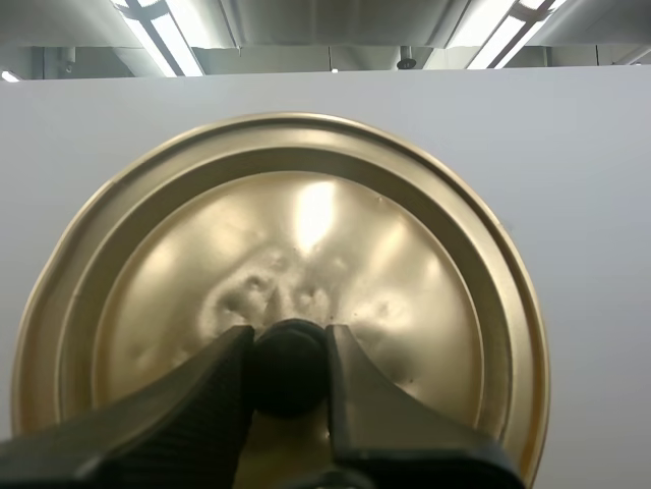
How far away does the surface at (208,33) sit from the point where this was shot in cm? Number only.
289.5
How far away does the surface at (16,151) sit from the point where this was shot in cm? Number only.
41.1
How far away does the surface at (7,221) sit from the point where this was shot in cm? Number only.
39.9
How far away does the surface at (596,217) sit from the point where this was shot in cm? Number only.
42.6
